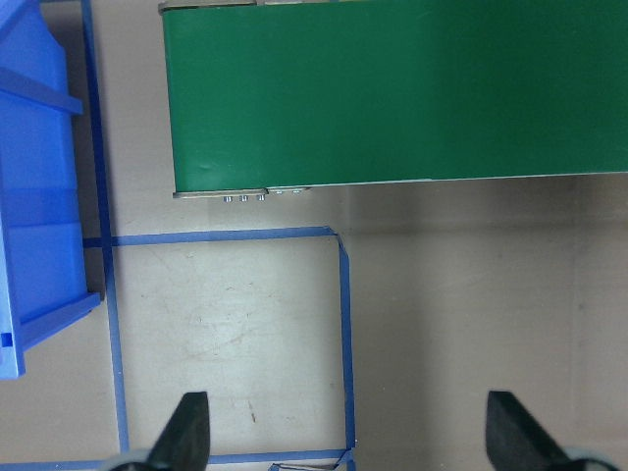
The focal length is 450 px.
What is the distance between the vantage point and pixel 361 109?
1.256 feet

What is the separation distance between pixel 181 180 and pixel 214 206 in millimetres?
75

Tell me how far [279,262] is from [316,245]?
0.042 meters

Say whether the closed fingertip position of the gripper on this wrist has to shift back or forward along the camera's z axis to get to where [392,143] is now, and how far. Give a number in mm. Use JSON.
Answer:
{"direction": "forward", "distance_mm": 225}

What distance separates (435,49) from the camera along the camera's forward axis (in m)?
0.379

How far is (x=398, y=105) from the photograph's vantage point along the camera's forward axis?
0.383 meters

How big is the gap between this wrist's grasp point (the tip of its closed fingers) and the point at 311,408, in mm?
345

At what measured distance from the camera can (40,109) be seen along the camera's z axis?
389mm

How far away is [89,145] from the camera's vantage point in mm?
451

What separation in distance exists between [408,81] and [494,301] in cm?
24.2

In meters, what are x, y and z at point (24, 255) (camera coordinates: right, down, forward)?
(-0.232, 0.014, 0.360)

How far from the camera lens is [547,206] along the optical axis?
1.520 ft

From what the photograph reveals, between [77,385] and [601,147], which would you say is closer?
[601,147]

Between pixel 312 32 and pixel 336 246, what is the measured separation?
201 mm

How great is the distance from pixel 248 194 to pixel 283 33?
136 millimetres

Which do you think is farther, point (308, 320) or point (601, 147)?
point (308, 320)

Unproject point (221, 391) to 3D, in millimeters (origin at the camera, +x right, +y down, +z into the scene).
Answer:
(-100, 162, 478)

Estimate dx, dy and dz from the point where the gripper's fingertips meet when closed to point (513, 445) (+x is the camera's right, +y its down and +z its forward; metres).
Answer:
(0.042, 0.000, -0.035)

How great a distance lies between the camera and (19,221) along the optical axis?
354 millimetres

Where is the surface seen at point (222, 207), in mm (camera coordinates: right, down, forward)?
(-95, -30, 459)

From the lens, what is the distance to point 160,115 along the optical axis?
0.449 meters

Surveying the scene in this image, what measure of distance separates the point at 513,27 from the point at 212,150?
0.272 meters

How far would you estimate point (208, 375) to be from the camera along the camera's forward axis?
477 millimetres

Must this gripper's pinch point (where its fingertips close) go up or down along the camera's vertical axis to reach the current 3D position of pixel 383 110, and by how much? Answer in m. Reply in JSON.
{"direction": "up", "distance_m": 0.164}
